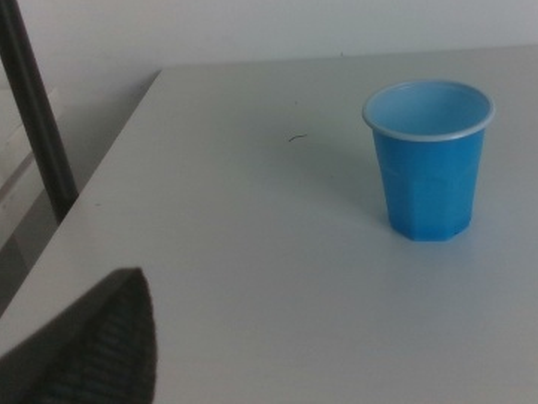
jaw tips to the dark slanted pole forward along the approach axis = 347 millimeters
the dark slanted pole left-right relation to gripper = left
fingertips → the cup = 236 millimeters
